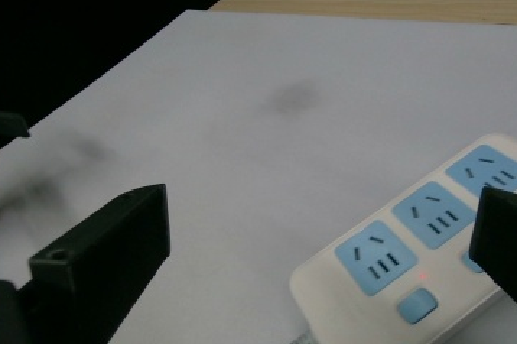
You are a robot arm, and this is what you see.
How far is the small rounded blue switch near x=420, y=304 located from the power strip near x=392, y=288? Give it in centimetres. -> 1.5 centimetres
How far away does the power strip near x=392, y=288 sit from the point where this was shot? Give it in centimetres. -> 16.1 centimetres
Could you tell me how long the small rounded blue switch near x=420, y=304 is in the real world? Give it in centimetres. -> 1.7 centimetres
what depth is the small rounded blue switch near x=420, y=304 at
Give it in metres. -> 0.153 metres
